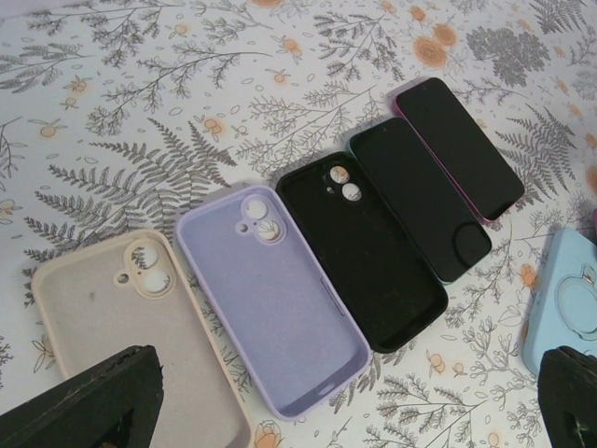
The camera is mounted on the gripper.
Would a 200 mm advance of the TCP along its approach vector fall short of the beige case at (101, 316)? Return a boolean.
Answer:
False
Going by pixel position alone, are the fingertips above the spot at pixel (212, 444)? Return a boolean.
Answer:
True
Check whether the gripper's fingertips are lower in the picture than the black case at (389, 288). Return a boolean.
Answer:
True
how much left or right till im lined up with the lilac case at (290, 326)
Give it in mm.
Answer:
left by 39
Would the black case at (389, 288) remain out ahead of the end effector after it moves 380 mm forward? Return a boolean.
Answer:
False
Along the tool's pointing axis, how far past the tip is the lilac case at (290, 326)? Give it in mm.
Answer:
147
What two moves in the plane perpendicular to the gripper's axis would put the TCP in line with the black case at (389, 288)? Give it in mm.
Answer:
right by 31, then down by 103
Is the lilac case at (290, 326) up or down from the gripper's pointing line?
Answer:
down
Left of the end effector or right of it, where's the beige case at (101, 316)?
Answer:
left
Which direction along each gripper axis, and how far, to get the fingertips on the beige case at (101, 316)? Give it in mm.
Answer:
left by 146, then down by 79, then forward by 117
